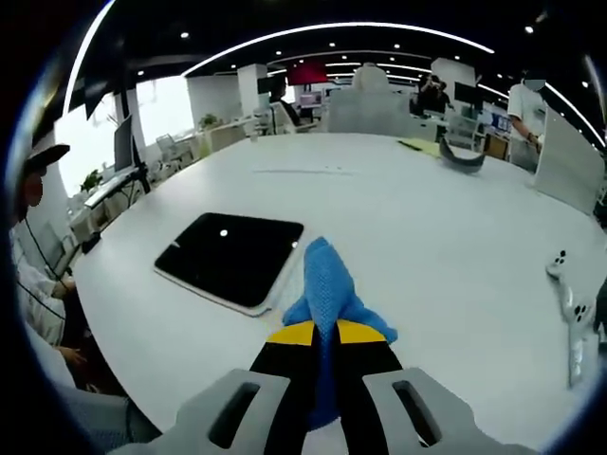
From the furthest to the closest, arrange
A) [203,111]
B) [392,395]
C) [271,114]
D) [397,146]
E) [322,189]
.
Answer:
[203,111] → [271,114] → [397,146] → [322,189] → [392,395]

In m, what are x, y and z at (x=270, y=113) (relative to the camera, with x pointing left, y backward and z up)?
(0.964, -3.600, 2.524)

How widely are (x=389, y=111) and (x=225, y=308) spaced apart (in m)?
1.153

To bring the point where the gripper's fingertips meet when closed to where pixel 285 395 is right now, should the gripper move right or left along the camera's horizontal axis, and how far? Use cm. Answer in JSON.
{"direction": "left", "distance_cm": 2.2}

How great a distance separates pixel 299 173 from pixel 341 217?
23.1cm

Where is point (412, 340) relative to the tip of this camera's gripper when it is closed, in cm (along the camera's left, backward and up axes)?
(-8.0, -2.8, -4.8)

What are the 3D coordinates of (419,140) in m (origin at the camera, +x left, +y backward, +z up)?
(-0.515, -0.827, 0.460)

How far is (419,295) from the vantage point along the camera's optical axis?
0.196 meters

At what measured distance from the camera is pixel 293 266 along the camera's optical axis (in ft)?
0.809

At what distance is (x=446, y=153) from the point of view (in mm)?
523

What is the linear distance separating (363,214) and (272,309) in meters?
0.213

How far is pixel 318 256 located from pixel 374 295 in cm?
10.3

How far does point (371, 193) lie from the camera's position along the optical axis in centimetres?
38.8

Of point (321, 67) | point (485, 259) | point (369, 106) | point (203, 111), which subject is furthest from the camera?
point (203, 111)

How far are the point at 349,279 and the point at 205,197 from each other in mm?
448

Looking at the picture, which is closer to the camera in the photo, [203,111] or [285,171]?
[285,171]

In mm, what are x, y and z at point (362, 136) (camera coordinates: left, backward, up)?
(-226, -879, 468)

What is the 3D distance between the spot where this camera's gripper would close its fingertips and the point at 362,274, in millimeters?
111

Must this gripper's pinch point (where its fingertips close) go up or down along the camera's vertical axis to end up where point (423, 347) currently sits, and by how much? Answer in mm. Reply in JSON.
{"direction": "down", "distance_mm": 54}

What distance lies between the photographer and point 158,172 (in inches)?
128.73

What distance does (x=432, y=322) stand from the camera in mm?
166

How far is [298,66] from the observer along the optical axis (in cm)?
222.8

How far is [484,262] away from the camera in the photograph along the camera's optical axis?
0.216 metres

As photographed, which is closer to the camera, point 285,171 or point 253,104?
point 285,171

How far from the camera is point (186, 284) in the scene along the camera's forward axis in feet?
0.728

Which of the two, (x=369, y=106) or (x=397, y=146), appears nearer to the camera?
(x=397, y=146)

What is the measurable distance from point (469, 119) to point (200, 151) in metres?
4.797
